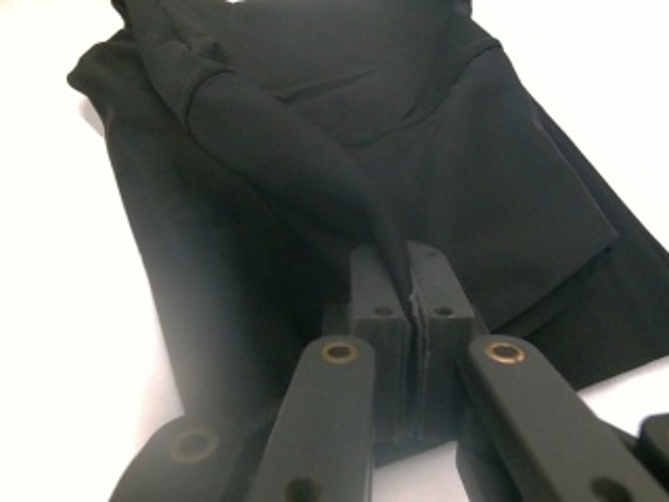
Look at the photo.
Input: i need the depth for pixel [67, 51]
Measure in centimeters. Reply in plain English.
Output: Along the camera's viewing axis, pixel [67, 51] is 25.7 cm out.
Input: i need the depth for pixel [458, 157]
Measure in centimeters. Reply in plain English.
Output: Along the camera's viewing axis, pixel [458, 157] is 19.2 cm out.
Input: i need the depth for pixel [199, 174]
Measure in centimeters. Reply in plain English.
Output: Along the camera's viewing axis, pixel [199, 174] is 18.3 cm out.
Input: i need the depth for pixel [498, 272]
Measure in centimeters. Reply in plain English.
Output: Along the camera's viewing axis, pixel [498, 272] is 16.3 cm out.
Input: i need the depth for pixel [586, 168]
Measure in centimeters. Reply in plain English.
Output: Along the camera's viewing axis, pixel [586, 168] is 19.7 cm out.
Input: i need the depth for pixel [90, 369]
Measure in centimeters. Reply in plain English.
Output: Along the camera's viewing axis, pixel [90, 369] is 16.2 cm out.
